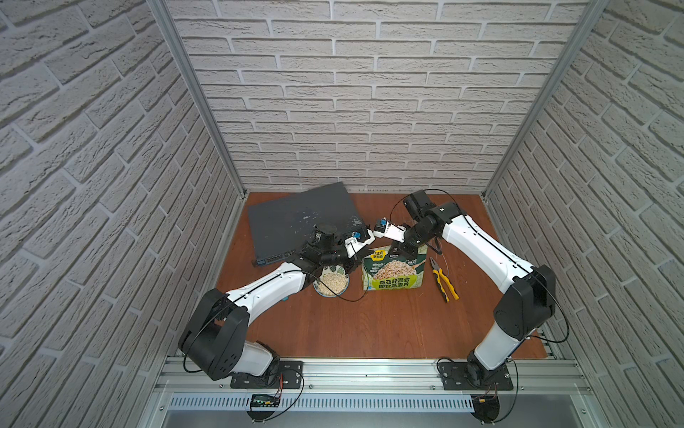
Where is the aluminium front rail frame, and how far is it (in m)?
(399, 379), 0.771 m
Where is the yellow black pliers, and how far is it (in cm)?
(438, 273), 95.4 cm
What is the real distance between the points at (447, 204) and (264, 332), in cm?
68.6
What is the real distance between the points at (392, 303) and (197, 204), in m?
0.78
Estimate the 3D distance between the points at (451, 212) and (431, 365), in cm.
51.2
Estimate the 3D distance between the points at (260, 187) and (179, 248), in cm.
51.2
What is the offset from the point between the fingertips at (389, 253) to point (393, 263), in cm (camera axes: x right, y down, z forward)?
1.4, 3.5, 2.5
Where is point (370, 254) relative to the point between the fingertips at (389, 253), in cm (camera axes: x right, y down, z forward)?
-6.3, 0.1, -1.6
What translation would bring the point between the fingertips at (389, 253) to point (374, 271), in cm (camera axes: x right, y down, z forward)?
-4.7, 6.2, 1.5
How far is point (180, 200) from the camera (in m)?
0.82
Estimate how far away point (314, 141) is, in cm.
106.2
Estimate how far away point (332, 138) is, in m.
1.04
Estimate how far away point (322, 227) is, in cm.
66.8
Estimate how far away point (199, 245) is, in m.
0.94
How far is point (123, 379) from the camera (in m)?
0.63
